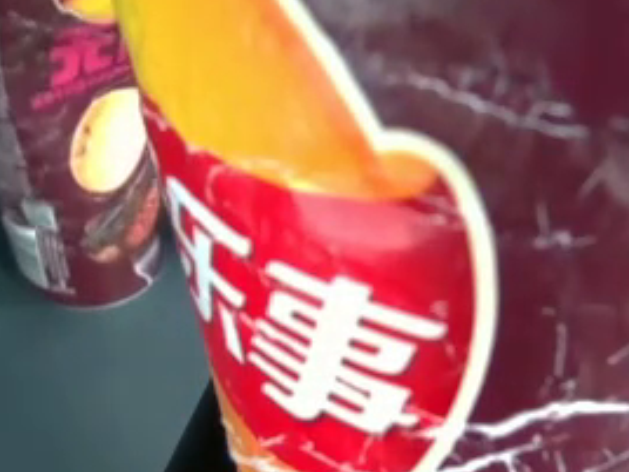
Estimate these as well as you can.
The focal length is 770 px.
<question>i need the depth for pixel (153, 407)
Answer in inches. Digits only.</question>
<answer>12.6</answer>
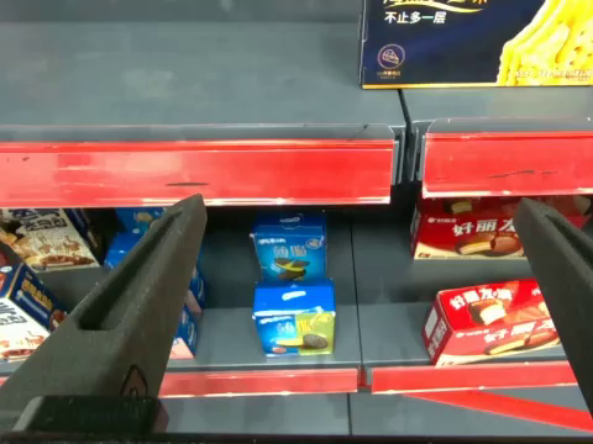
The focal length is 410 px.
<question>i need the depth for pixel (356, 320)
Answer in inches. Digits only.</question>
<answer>23.3</answer>
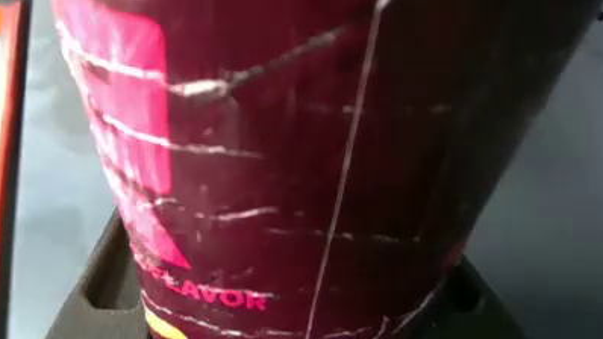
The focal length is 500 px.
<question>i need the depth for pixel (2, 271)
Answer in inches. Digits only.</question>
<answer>7.2</answer>
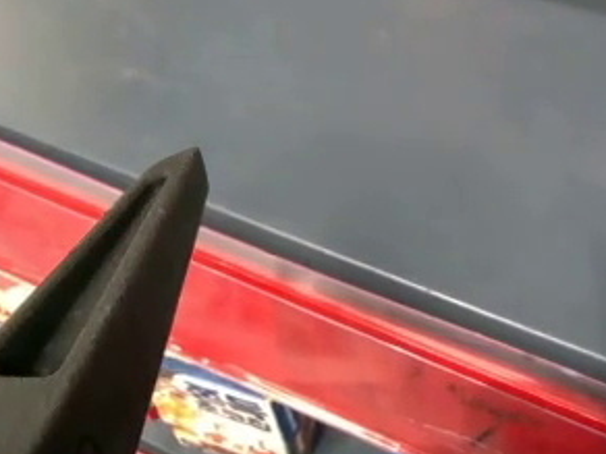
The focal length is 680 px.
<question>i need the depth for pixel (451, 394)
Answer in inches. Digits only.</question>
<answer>6.3</answer>
